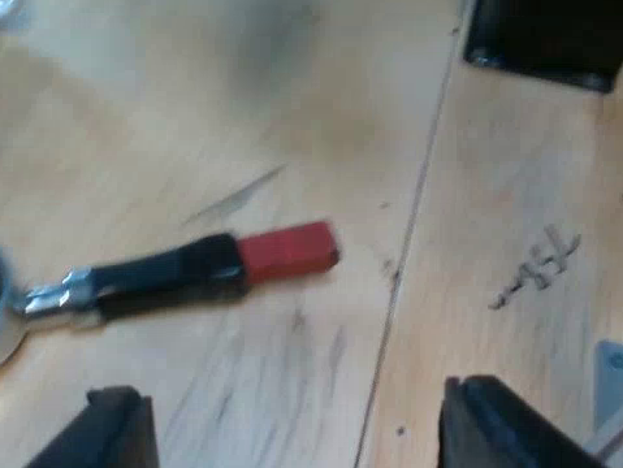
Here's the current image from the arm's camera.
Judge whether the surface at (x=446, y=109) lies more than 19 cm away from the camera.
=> yes
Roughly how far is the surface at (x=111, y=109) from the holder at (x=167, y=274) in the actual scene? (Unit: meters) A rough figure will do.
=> around 0.14 m
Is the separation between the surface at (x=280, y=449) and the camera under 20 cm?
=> no
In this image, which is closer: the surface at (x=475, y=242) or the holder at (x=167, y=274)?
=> the holder at (x=167, y=274)
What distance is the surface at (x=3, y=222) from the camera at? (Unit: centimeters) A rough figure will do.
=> around 40 cm
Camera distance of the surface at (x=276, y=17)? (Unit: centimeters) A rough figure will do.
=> around 52 cm
